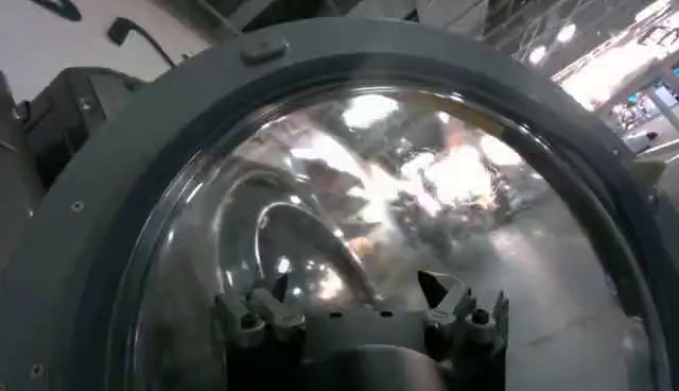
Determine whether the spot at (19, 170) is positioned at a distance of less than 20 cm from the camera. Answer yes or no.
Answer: no
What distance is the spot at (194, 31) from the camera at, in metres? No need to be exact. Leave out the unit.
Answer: 3.23
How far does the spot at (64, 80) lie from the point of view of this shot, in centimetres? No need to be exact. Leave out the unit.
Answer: 46
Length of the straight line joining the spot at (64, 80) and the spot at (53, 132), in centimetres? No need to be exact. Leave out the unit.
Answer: 8
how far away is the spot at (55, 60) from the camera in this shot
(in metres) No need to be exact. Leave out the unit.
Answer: 1.59
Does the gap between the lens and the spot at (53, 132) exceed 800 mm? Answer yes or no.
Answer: no
